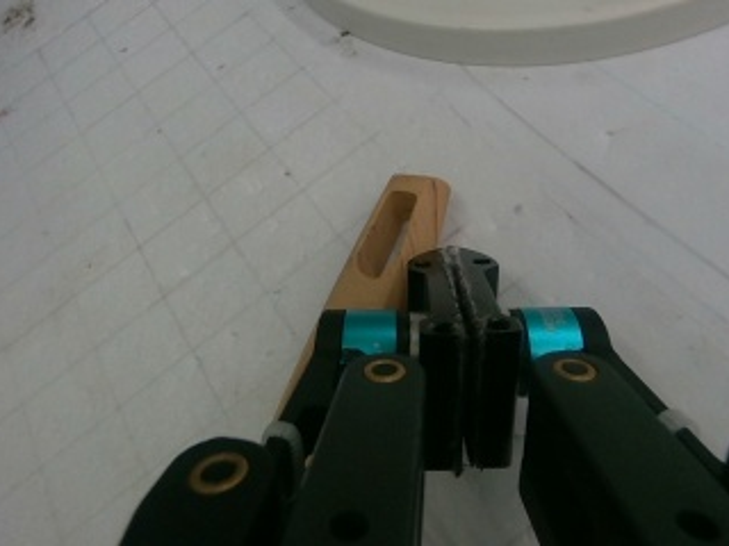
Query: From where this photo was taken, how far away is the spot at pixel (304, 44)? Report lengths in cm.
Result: 16.1 cm
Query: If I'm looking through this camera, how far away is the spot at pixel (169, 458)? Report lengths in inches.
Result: 4.7 in
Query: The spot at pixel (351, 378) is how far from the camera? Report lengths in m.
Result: 0.063 m
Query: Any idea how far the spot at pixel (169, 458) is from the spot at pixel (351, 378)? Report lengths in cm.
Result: 7.7 cm
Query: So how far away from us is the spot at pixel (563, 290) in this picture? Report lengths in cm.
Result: 10.6 cm
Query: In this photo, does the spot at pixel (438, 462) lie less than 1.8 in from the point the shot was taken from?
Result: no
